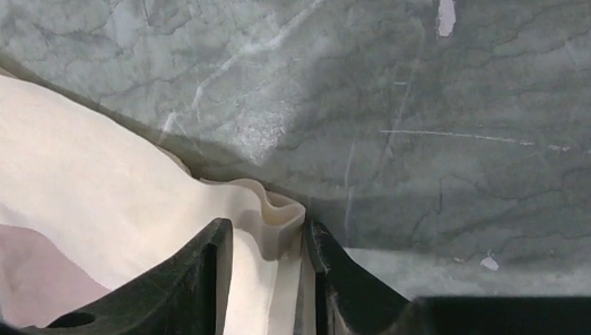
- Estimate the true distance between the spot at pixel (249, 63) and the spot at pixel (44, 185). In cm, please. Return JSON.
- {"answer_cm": 10.6}
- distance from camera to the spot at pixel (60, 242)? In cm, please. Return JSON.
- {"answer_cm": 20.0}
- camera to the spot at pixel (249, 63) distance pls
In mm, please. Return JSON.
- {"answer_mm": 129}
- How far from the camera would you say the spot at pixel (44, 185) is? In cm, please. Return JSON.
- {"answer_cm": 18.5}
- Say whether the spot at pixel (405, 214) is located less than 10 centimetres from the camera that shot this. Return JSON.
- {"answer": false}
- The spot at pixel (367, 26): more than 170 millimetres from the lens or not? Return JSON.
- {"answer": false}
